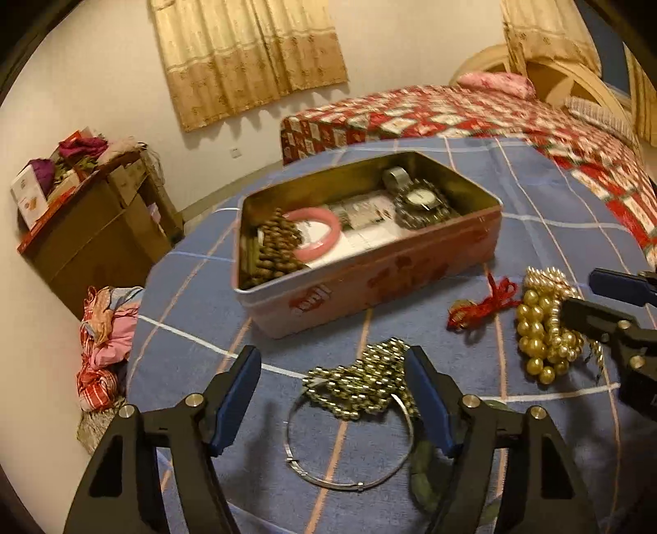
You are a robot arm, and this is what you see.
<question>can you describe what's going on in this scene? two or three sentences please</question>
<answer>it's a bedroom seen over a round-looking surface covered in blue plaid cloth, with an open tin of jewelry and some beaded pieces and a bangle lying around it. behind it there's a bed with a red and white patterned cover, curtains on the walls, and a brown cabinet piled with clothes and other stuff. black gripper arms reach in from the bottom and right edges.</answer>
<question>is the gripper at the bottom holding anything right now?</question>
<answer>no, its jaws look open and empty</answer>
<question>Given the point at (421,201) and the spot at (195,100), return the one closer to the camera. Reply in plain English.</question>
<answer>Between the point at (421,201) and the spot at (195,100), the one more in the foreground is the point at (421,201).</answer>
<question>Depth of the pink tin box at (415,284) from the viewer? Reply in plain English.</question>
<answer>The camera depth at the pink tin box at (415,284) is 6.8 inches.</answer>
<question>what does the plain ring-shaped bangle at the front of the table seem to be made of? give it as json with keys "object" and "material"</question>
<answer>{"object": "bangle", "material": "metal"}</answer>
